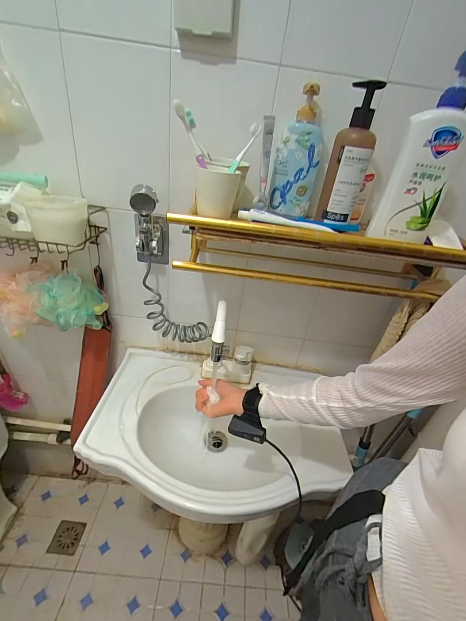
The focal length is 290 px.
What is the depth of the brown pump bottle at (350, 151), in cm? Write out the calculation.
Opposite edges: (372, 79), (333, 222)
Real size ~ 25.8 cm
Size in the image = sqrt((372 - 333)**2 + (222 - 79)**2) = 148 px
Distance = focal length * real size / size in the image = 290 * 25.8 / 148 = 50.6 cm
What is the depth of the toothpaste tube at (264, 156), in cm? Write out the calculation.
Opposite edges: (268, 115), (259, 209)
Real size ~ 17.0 cm
Size in the image = sqrt((268 - 259)**2 + (209 - 115)**2) = 94 px
Distance = focal length * real size / size in the image = 290 * 17.0 / 94 = 52.4 cm
